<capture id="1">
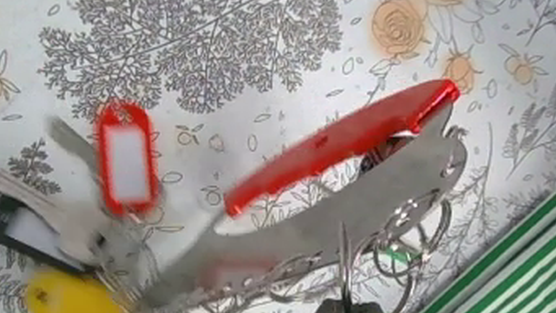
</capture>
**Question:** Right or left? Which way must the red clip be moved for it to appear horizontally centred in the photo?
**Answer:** right

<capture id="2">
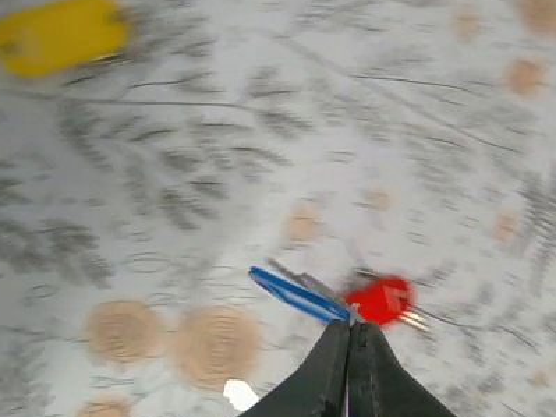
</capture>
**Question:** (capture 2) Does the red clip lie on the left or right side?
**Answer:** right

